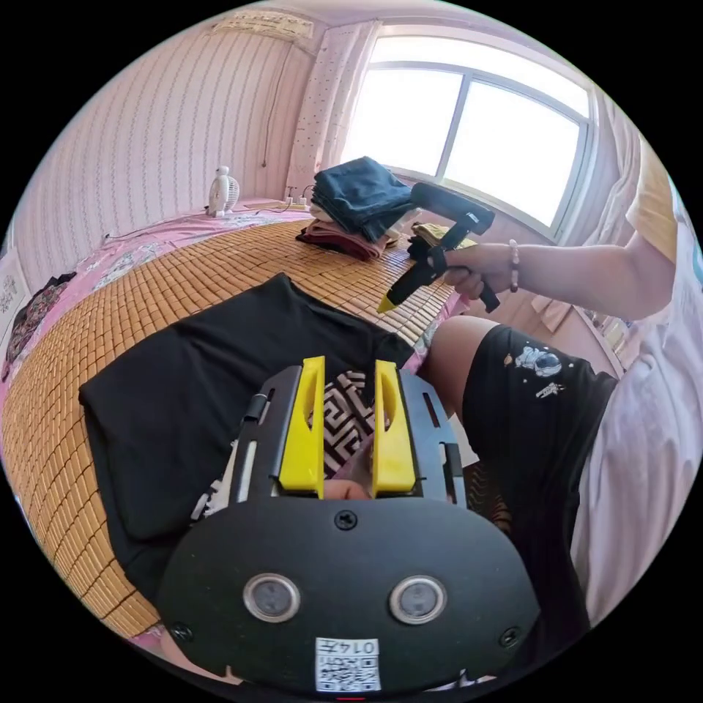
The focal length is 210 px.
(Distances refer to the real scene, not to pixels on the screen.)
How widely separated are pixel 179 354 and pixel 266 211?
3.826 ft

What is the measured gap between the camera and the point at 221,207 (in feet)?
2.60

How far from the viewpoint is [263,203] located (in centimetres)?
113.7

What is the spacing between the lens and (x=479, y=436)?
25.8 centimetres

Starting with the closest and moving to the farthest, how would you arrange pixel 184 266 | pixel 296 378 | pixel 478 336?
pixel 296 378
pixel 478 336
pixel 184 266

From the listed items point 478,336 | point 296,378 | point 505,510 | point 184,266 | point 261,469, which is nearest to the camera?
point 261,469

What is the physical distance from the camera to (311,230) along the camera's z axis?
558mm

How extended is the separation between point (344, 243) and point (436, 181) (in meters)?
1.20

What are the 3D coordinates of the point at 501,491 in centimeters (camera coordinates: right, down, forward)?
(19.6, 18.0, 19.7)

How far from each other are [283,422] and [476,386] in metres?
0.29

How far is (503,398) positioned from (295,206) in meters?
1.40

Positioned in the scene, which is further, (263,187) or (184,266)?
(263,187)

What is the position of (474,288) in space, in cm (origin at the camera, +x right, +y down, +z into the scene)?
(16.9, -9.8, 25.5)

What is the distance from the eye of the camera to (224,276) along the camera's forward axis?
409mm

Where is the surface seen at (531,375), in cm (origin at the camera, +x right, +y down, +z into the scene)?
(23.9, 2.5, 21.8)

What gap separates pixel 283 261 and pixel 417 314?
36.6 centimetres

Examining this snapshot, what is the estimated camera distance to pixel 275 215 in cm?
89.3

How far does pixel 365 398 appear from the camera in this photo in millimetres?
230

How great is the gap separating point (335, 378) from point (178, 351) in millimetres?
223

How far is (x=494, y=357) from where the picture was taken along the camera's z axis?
27.2 centimetres

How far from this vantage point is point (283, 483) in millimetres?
59

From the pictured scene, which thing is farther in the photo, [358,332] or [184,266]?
[184,266]

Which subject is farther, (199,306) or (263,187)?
(263,187)
